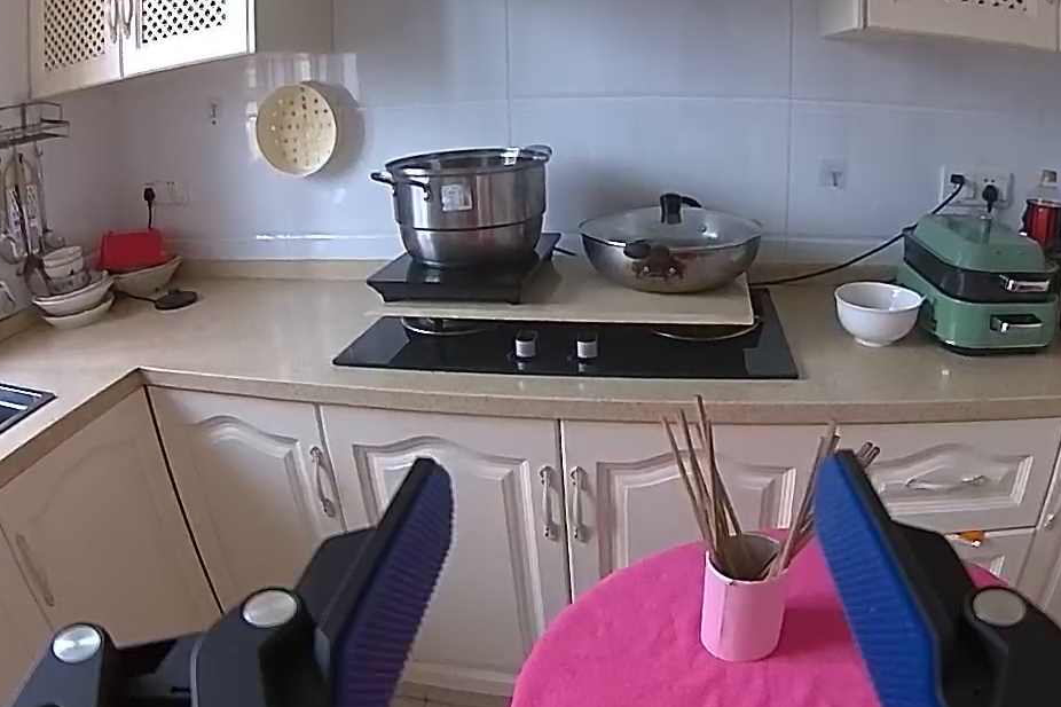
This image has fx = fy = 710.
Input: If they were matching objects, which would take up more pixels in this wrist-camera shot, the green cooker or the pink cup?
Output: the pink cup
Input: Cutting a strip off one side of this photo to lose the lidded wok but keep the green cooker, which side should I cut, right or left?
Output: left
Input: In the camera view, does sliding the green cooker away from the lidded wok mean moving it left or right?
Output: right
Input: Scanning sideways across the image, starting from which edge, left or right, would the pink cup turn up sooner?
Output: right
